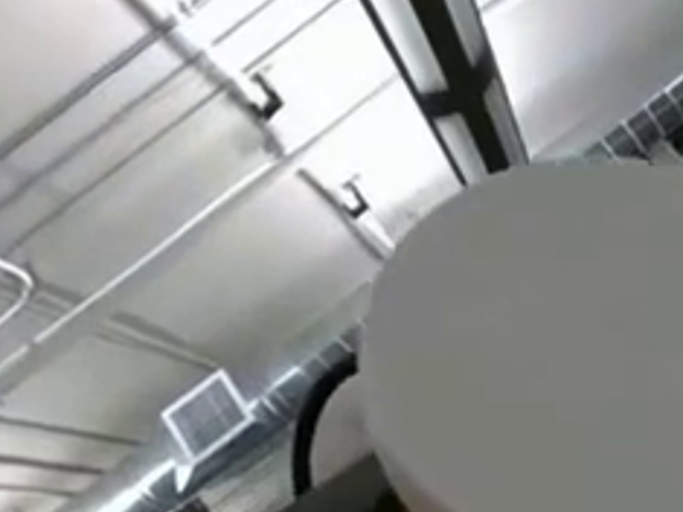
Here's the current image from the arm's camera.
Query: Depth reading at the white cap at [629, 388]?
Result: 0.08 m
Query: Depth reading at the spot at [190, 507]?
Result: 4.67 m
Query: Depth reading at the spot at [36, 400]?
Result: 3.81 m
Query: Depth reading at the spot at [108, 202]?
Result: 3.29 m
